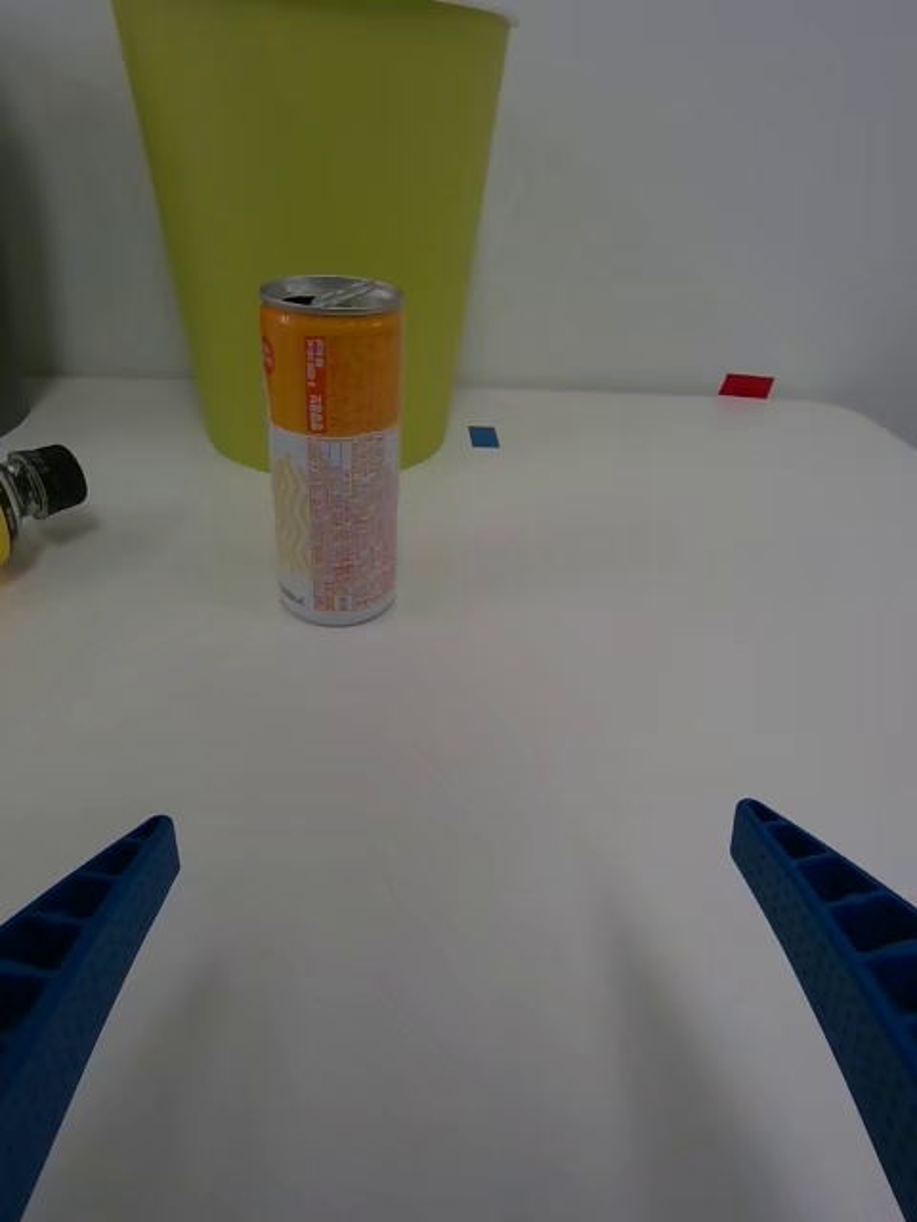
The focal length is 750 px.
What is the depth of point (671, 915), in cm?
22.1
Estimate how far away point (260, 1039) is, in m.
0.185
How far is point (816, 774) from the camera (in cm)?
27.3
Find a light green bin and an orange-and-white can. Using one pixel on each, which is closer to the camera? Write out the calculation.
Light green bin: at (314, 210), depth ≈ 35.5 cm
Orange-and-white can: at (333, 453), depth ≈ 27.7 cm
Comparison: 27.7 < 35.5
Closer to the camera: orange-and-white can
